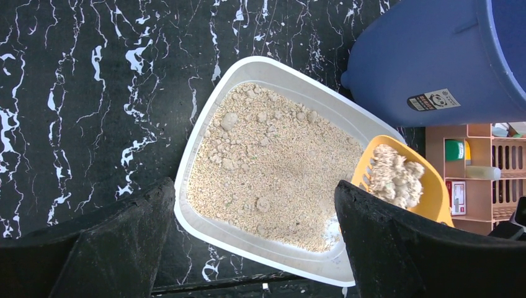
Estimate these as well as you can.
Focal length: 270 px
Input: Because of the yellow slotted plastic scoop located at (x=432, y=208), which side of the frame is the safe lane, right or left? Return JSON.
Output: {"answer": "left"}
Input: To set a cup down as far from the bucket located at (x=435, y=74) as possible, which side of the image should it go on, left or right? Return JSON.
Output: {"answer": "left"}
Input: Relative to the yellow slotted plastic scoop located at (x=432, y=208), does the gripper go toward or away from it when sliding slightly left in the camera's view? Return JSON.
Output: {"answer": "away from"}
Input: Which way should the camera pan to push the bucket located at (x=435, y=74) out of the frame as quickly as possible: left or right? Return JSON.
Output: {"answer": "left"}
